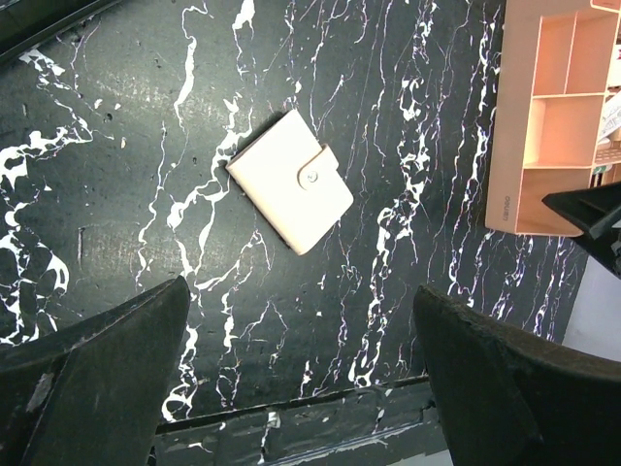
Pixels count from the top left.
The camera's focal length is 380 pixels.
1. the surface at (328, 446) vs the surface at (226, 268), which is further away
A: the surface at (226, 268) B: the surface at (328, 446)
B
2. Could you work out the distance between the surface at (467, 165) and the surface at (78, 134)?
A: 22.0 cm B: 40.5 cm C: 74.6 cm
B
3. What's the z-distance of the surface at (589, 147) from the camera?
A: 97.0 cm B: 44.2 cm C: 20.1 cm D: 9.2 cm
B
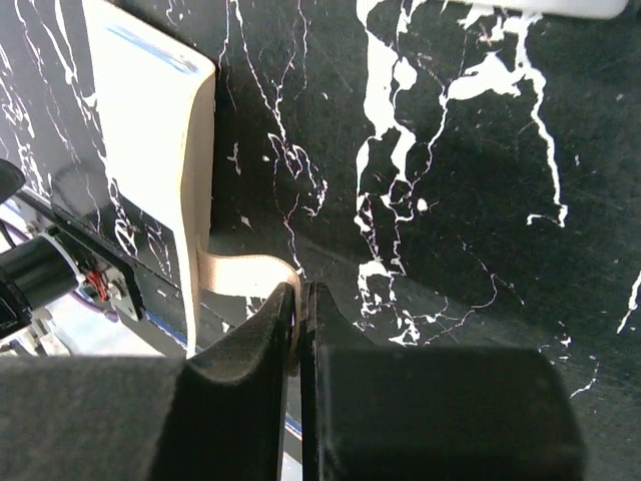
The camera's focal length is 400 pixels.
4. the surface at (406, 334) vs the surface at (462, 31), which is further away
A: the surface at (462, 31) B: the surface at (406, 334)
B
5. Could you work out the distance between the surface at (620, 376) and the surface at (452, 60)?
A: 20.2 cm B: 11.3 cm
B
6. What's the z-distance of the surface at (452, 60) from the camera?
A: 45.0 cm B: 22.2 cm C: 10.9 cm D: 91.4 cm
C
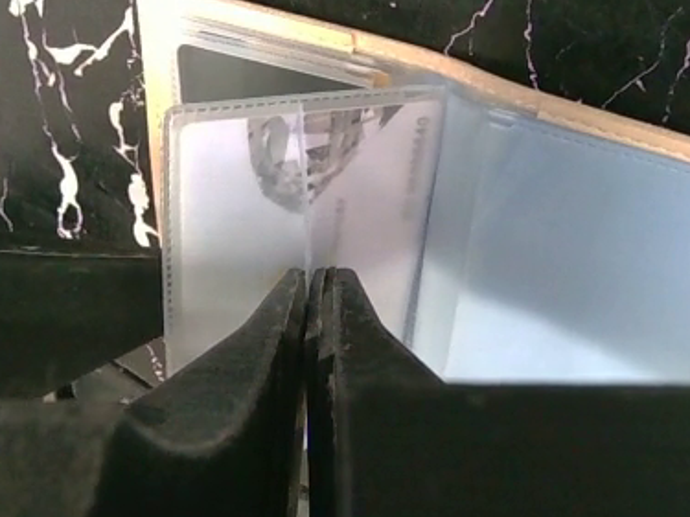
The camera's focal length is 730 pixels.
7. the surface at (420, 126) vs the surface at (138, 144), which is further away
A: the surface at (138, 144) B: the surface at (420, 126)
A
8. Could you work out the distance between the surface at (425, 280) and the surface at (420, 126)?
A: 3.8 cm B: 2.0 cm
A
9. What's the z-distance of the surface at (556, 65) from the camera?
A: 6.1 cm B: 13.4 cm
B
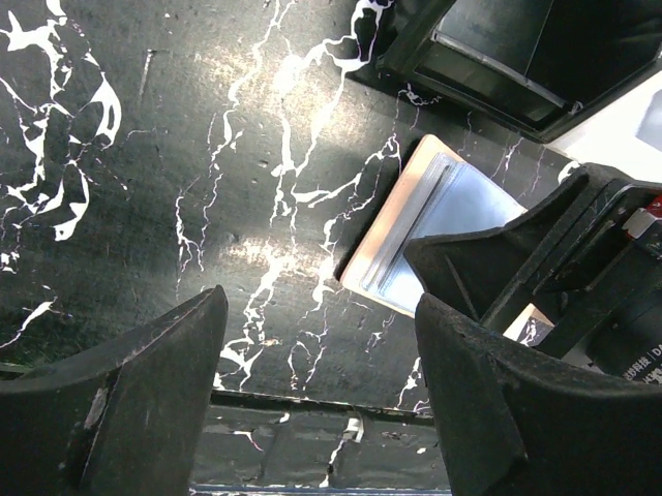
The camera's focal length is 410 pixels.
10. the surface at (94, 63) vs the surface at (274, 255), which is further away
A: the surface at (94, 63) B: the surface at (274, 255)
B
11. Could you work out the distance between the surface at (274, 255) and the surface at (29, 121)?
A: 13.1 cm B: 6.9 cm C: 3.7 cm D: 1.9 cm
A
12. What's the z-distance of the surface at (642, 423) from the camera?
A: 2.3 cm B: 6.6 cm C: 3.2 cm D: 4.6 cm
D
